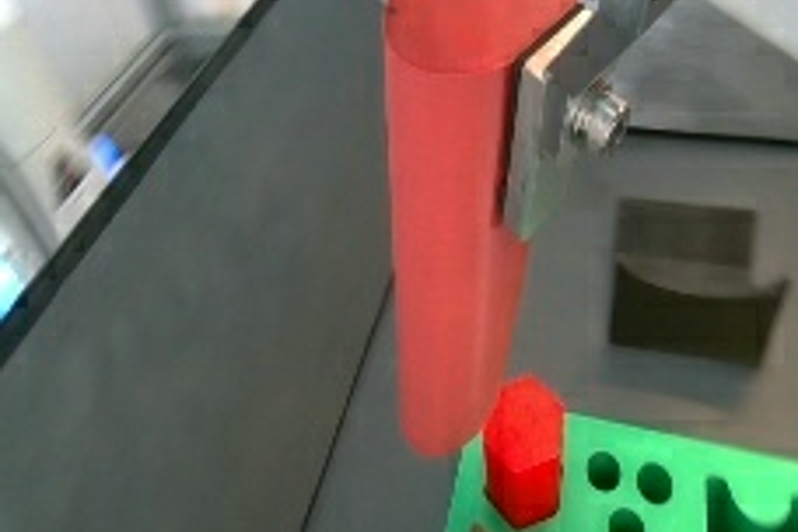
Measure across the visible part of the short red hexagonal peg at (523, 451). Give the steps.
Actual span ≈ 4.4 cm
Edges: (484, 451), (561, 451)
Apparent span = 561 - 484 = 77 px
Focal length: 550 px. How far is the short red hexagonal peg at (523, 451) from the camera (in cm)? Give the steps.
Depth = focal length · actual span / apparent span = 550 · 4.4 / 77 = 31.4 cm
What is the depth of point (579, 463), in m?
0.362
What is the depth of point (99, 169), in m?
0.566
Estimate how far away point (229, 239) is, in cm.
43.6
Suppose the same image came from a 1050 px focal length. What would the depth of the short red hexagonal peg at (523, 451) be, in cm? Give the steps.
Depth = focal length · actual span / apparent span = 1050 · 4.4 / 77 = 60.0 cm
